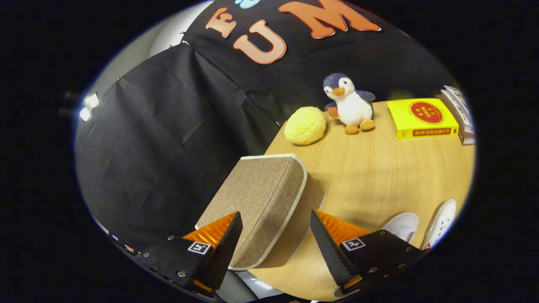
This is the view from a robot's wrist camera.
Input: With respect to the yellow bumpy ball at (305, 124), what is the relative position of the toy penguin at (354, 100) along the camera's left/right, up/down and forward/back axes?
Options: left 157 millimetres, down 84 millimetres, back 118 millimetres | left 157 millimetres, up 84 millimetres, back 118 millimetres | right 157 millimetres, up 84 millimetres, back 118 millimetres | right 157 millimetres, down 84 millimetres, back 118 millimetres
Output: right 157 millimetres, up 84 millimetres, back 118 millimetres
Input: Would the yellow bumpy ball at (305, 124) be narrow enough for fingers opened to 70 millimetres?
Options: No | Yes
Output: No
